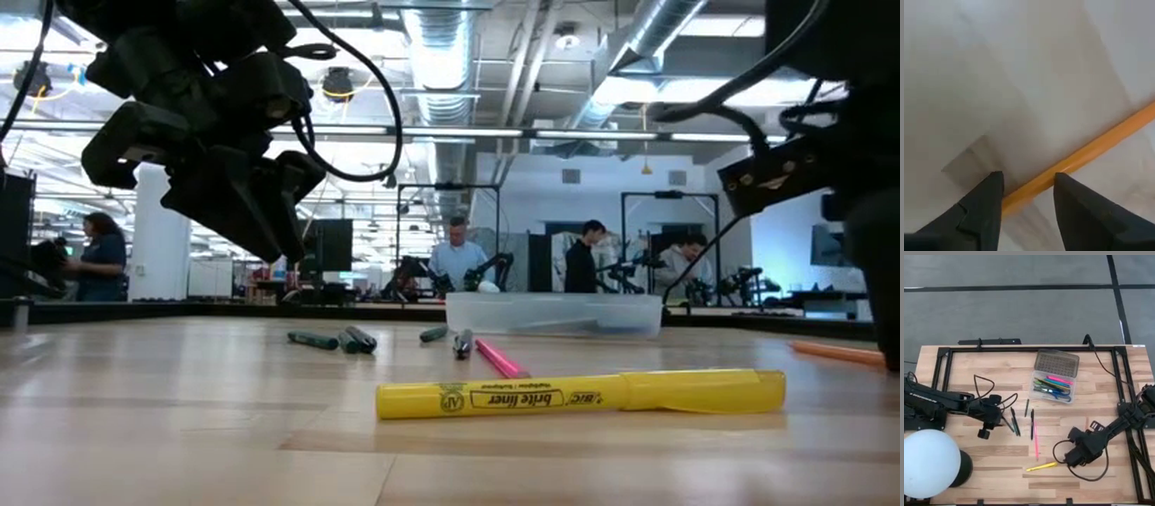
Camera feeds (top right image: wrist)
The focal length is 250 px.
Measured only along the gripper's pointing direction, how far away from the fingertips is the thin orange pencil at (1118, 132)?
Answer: 1.3 centimetres along the approach axis.
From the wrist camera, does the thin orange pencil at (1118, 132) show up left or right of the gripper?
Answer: Easy: right.
